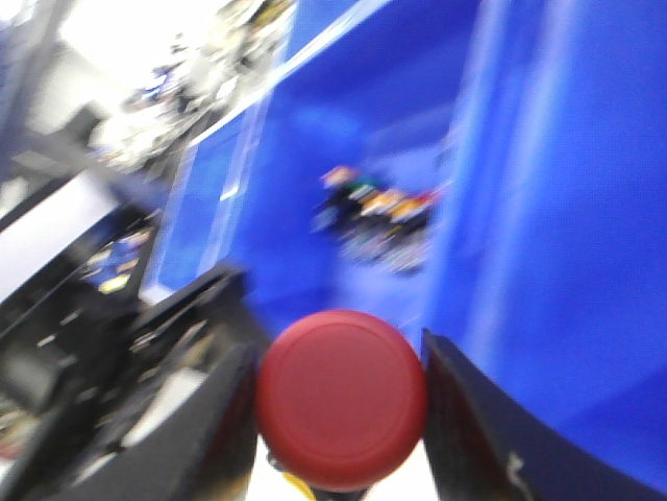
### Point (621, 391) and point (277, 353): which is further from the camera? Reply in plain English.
Point (621, 391) is farther.

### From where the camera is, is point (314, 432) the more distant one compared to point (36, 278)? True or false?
false

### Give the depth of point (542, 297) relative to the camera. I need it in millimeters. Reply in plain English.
Approximately 216 mm.

